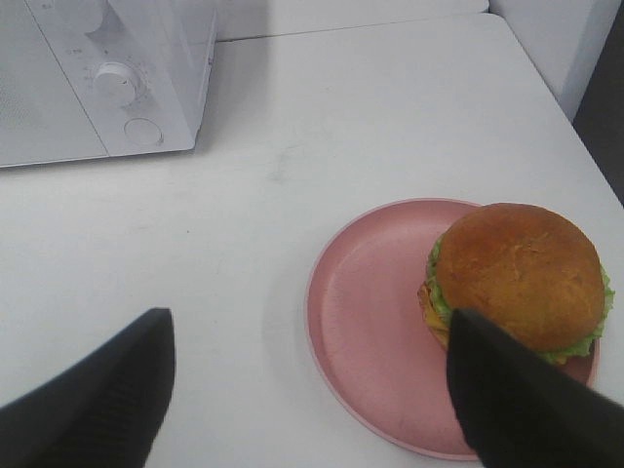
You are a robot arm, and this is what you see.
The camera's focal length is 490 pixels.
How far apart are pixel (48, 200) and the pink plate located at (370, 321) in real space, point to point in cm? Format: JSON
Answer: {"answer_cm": 36.0}
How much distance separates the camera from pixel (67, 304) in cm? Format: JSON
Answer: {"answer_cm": 42.5}
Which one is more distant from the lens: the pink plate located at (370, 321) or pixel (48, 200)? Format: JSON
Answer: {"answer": "pixel (48, 200)"}
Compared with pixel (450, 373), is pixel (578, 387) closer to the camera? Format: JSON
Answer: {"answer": true}
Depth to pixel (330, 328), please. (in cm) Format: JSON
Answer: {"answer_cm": 38.0}
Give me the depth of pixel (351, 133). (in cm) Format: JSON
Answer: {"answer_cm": 54.2}
